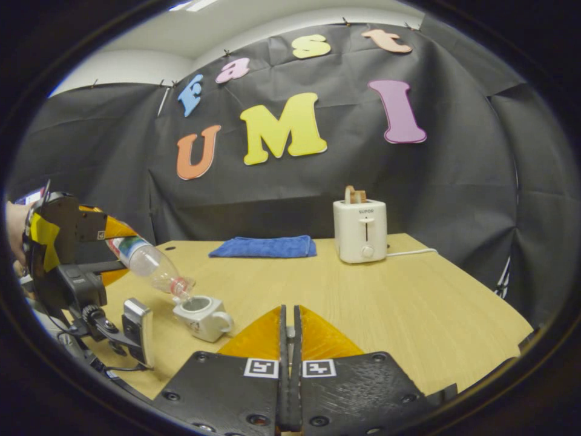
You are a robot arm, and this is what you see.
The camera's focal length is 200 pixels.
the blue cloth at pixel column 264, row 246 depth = 62.6 centimetres
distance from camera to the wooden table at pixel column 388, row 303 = 25.5 centimetres
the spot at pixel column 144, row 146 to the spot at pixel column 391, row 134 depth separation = 45.3 centimetres
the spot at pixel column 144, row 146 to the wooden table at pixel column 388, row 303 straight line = 156.7 centimetres
